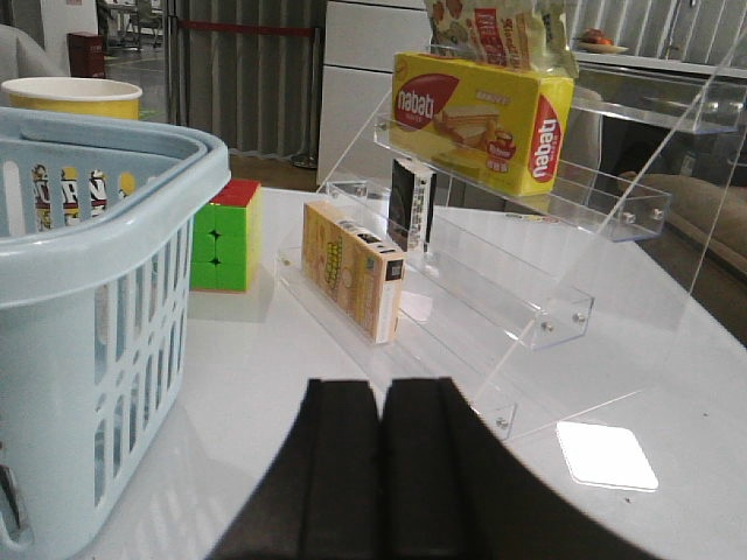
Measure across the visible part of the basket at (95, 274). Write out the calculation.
Actual span ≈ 23.3 cm
Edges: (114, 119), (114, 503)
Span in pixels = 503 - 119 = 384 px
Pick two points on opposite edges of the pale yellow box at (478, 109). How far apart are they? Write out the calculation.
Actual span ≈ 9.3 cm
Edges: (467, 176), (486, 63)
Span in pixels = √((486 - 467)² + (176 - 63)²) = 115 px
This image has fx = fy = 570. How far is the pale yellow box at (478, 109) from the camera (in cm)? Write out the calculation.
Distance from the camera = focal length · actual span / span in pixels = 570 · 9.3 / 115 = 46.1 cm
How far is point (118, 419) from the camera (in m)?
0.300
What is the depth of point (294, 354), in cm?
48.7
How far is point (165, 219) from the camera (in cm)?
24.8
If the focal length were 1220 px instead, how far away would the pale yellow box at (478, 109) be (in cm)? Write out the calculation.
Distance from the camera = focal length · actual span / span in pixels = 1220 · 9.3 / 115 = 98.7 cm
